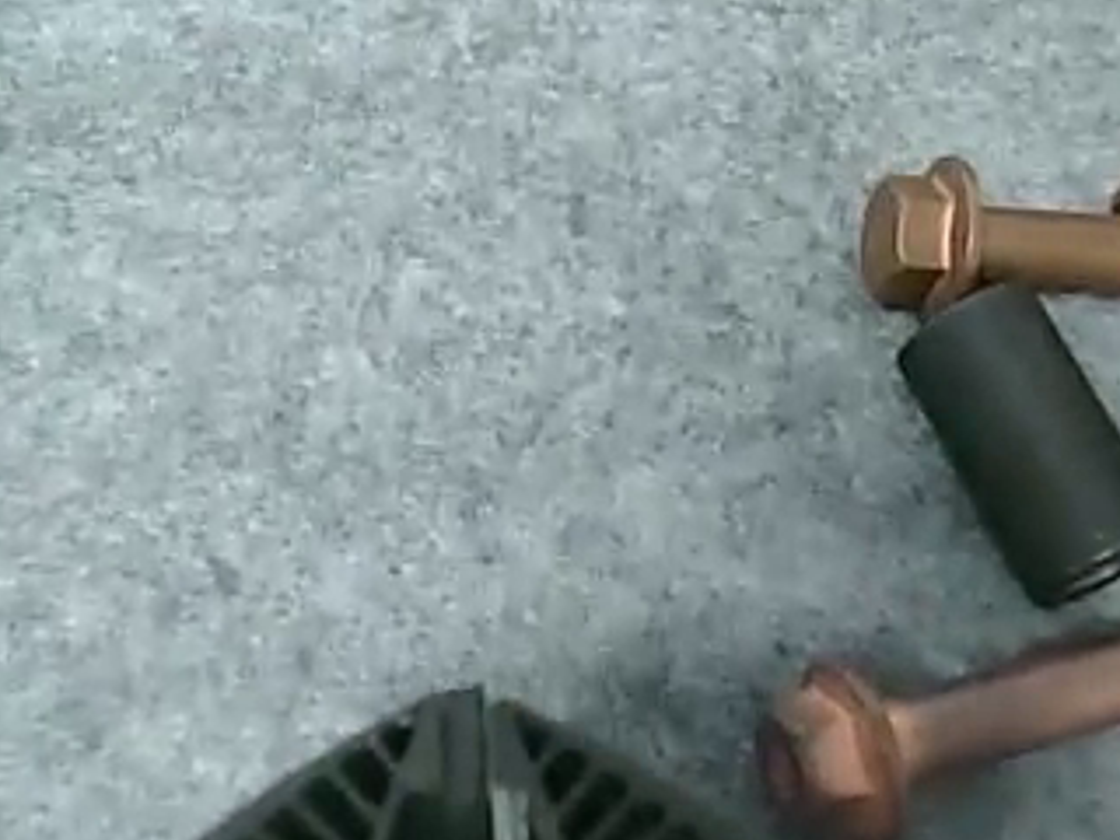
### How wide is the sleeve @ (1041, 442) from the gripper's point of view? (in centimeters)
~1.8 centimeters.

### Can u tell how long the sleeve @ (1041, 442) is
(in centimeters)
~3.5 centimeters.

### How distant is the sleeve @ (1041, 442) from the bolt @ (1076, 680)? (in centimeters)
~2.6 centimeters.

